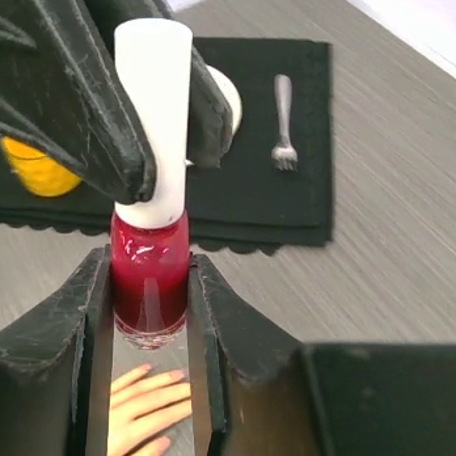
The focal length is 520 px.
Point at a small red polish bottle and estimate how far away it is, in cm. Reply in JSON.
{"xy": [151, 235], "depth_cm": 12.0}
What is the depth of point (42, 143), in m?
0.119
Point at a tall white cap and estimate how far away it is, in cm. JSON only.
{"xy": [153, 47], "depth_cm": 9.6}
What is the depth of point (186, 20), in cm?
85.7
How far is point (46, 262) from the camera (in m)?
0.626
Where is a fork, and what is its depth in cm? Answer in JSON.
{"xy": [285, 156], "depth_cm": 65.9}
